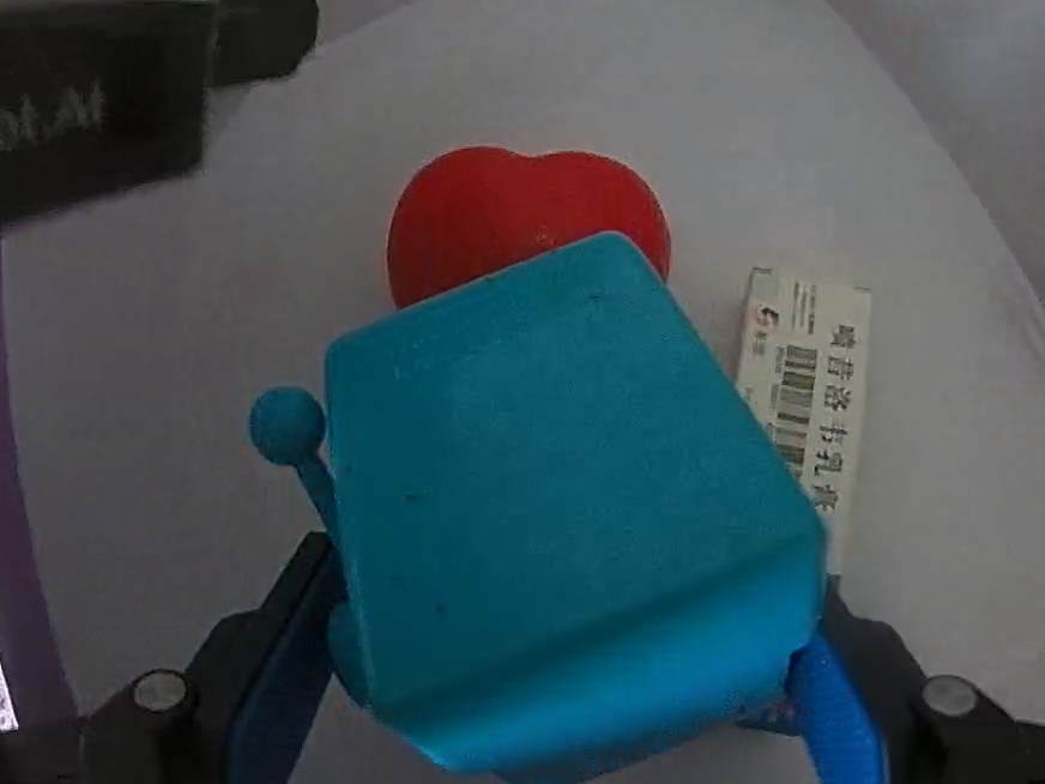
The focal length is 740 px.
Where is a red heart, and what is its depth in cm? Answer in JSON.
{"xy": [511, 209], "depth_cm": 16.8}
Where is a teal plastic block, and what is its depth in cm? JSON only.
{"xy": [559, 490], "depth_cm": 8.3}
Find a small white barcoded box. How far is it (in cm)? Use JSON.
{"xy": [810, 383], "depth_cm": 16.8}
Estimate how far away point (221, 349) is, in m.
0.202
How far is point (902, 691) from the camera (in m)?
0.074
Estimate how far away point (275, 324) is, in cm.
20.8
